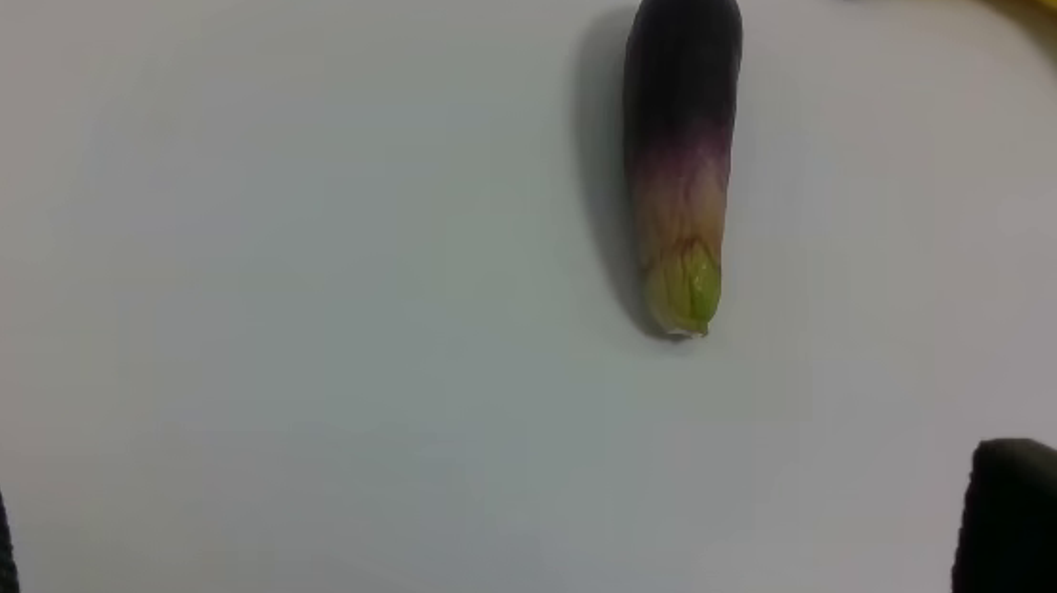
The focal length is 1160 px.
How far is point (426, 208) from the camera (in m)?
0.44
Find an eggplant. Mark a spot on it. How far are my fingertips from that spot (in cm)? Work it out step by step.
Where the fingertips would meet: at (487, 541), depth ≈ 12.0 cm
Eggplant: at (685, 39), depth ≈ 43.5 cm
Ahead = object depth − fingertip depth = 43.5 − 12.0 = 31.5 cm
Right of the fingertips ≈ 8.3 cm
Down from the fingertips ≈ -11.5 cm
Total distance = √(ahead² + right² + down²) = √(31.5² + 8.3² + (-11.5)²) = 34.5 cm
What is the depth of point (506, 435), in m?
0.39
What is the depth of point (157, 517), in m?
0.37
